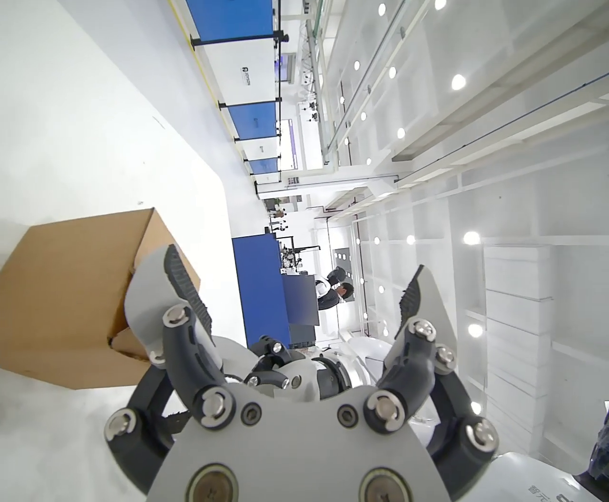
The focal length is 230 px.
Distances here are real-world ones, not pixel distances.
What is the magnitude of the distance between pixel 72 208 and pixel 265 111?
4847 millimetres

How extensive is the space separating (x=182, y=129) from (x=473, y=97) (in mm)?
4449

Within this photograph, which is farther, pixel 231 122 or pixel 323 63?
pixel 323 63

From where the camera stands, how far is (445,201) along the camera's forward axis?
5040 millimetres

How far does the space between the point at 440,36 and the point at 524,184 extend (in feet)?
9.955

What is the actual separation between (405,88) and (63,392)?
651.9 cm

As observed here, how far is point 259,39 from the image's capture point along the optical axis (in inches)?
106.54

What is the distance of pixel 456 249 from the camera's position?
4967mm

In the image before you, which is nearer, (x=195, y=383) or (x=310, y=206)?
(x=195, y=383)

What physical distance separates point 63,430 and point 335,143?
25.640 ft

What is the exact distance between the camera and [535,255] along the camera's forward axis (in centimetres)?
385.2

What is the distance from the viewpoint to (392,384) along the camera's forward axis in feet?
0.218

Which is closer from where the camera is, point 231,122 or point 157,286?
point 157,286

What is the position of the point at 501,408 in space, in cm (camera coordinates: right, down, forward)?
(461.8, 341.7, 470.9)

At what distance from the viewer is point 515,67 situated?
2.797 meters

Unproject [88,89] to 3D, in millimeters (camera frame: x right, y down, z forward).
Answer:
(-184, -148, 182)

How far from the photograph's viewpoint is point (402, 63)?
4.662 m

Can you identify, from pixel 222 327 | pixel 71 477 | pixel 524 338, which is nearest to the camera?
pixel 71 477

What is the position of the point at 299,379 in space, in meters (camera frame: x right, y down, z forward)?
(0.003, 0.105, 0.194)

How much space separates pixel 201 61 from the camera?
289.9 cm

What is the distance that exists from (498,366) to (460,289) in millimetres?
1871

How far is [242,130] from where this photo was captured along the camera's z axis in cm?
469.1

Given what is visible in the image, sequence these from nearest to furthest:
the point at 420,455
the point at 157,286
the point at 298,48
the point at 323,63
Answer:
1. the point at 420,455
2. the point at 157,286
3. the point at 298,48
4. the point at 323,63
